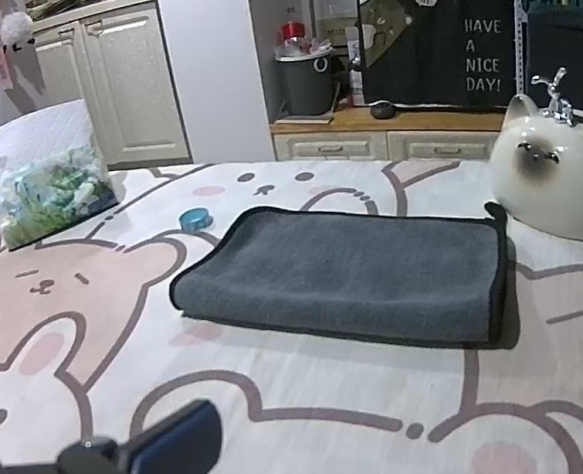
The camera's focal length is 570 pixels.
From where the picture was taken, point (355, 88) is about 2373 mm away.
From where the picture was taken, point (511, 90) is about 2027 mm away.
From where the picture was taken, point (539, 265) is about 493 mm away.
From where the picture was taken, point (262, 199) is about 702 mm away.
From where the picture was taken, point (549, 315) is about 434 mm away.
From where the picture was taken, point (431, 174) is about 681 mm away.
